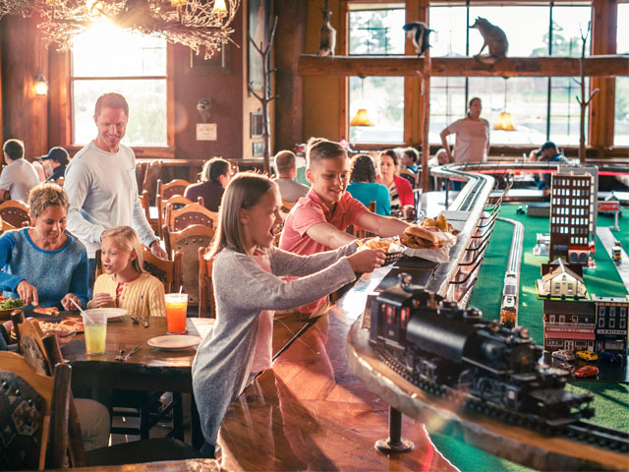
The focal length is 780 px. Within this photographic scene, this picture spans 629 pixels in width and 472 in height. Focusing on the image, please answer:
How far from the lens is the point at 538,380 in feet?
4.45

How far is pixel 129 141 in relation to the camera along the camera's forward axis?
1372 cm

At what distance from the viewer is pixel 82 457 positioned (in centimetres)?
215

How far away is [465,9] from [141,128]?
7.17 m

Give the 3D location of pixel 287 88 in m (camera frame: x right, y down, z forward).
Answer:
(-0.50, -2.72, 14.47)

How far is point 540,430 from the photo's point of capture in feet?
4.27

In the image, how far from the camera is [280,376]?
236 cm

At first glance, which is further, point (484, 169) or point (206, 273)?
point (484, 169)

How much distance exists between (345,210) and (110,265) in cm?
109

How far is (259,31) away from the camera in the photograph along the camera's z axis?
13.5m

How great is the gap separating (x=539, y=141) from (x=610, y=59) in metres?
4.14

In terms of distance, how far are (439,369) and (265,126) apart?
793 centimetres

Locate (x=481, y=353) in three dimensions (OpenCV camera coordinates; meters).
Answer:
(0.30, 0.21, 1.40)

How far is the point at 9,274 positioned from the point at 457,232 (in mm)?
2000

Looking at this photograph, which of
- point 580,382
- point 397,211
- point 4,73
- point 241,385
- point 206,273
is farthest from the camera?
point 4,73

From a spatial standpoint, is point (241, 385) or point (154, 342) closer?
point (241, 385)

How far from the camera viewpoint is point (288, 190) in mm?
6516

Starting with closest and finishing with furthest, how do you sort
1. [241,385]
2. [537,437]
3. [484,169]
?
1. [537,437]
2. [241,385]
3. [484,169]

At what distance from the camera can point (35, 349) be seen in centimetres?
228

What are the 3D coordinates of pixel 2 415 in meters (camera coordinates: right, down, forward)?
(-0.80, 0.46, 2.01)

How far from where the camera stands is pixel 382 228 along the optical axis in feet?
11.2

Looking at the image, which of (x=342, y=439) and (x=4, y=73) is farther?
(x=4, y=73)

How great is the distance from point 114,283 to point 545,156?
36.3 ft
